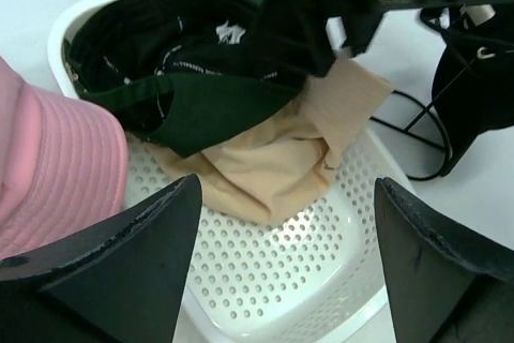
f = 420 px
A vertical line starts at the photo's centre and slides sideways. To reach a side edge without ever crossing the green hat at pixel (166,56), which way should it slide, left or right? right
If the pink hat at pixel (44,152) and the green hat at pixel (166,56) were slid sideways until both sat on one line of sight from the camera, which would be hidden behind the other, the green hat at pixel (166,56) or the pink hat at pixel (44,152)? the green hat
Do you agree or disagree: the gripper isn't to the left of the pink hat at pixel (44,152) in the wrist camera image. agree
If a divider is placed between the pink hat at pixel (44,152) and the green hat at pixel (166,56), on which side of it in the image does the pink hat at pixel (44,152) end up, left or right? left
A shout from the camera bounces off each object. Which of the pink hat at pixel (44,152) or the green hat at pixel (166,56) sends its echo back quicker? the pink hat
